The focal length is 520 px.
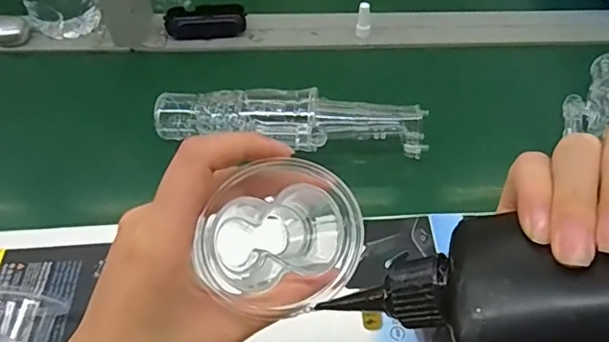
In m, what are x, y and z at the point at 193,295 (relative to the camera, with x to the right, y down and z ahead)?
(-0.044, 0.050, 0.210)

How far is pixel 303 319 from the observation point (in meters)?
0.458

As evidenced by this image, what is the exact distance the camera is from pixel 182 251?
20.6 cm

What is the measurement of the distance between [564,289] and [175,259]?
14.0cm

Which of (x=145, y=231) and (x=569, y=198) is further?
(x=145, y=231)

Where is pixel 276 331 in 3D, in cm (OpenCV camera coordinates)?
(-2.4, 13.8, 44.7)

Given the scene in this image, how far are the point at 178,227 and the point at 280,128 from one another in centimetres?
35.9

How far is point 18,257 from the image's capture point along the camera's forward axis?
20.30 inches

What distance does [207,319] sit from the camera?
21.3 cm

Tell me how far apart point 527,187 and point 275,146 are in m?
0.103

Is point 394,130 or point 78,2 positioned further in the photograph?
point 78,2

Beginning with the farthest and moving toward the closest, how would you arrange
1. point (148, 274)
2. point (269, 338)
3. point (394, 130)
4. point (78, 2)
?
point (78, 2)
point (394, 130)
point (269, 338)
point (148, 274)

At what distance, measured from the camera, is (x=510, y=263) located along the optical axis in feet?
0.553

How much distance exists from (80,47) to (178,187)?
62.2 centimetres

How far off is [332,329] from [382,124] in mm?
237

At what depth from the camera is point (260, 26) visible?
75.7cm

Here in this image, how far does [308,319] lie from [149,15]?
50.0 centimetres

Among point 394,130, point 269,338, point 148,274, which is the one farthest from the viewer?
point 394,130

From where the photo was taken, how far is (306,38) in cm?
75.0

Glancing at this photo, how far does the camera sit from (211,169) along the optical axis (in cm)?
20.7

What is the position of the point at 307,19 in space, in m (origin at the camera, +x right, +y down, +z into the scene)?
(0.006, -0.223, 0.765)

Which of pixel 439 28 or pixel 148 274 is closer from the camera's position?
pixel 148 274

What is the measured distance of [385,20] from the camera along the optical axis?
744 mm
